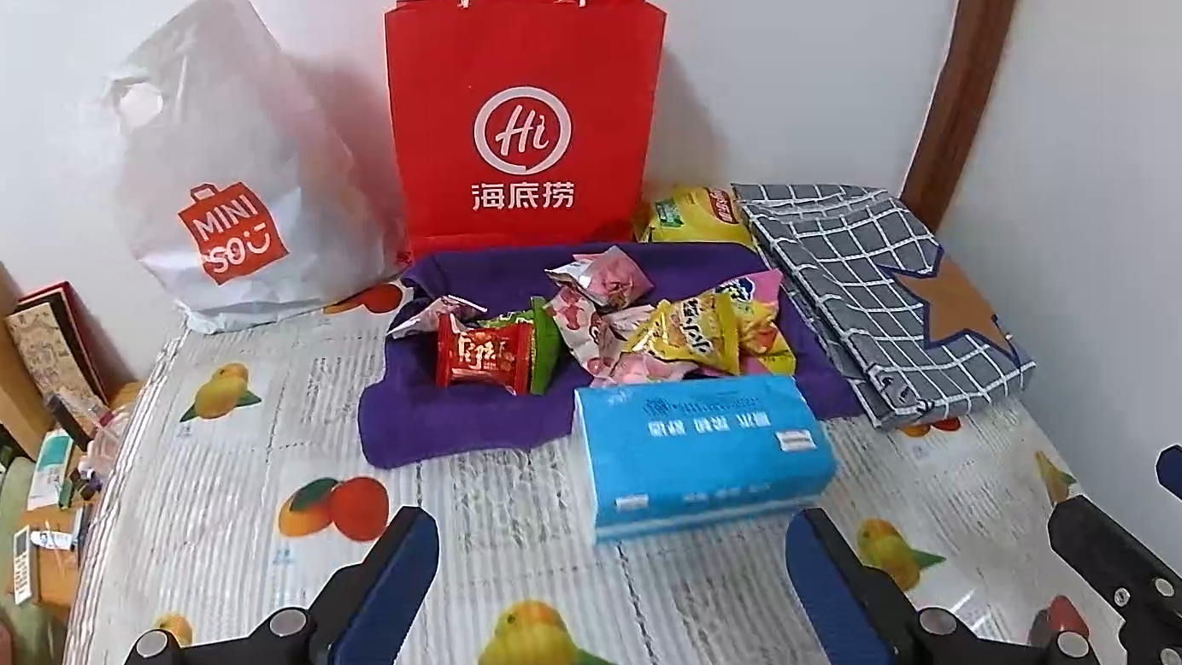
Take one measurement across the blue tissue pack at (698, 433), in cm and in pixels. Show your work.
Physical size ≈ 9.2 cm
Edge pixels: (690, 379), (713, 523)
Apparent size = √((713 − 690)² + (523 − 379)²) = 146 px
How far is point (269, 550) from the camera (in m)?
0.277
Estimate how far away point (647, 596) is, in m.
0.290
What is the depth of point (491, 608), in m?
0.276
